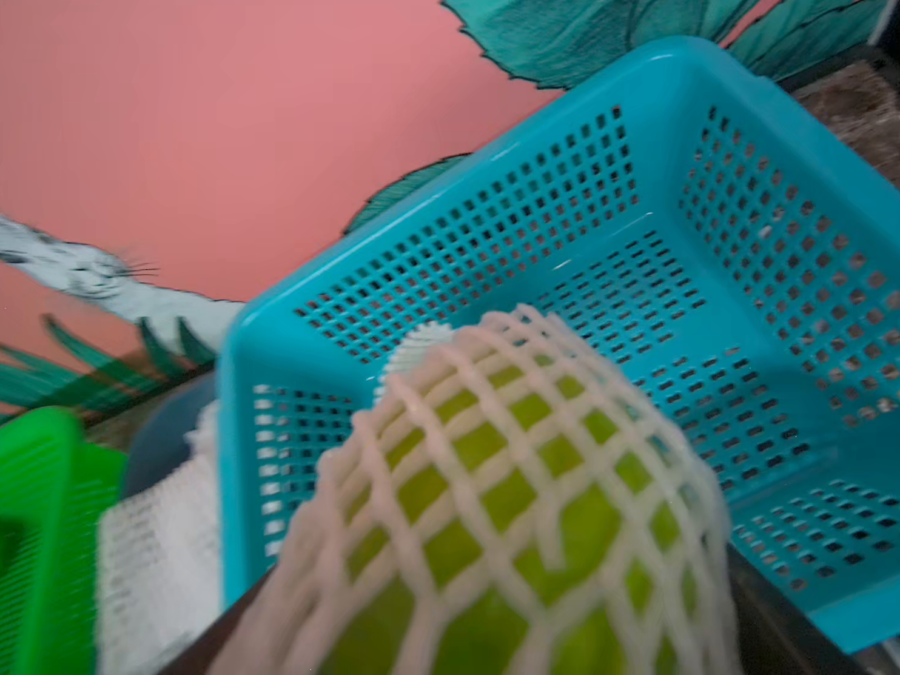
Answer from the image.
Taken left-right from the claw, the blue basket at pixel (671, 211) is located 12.3 centimetres right.
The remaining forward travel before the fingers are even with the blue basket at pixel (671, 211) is 24.1 centimetres.
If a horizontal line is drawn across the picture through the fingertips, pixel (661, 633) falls below it.
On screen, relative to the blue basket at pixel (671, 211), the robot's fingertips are lower.
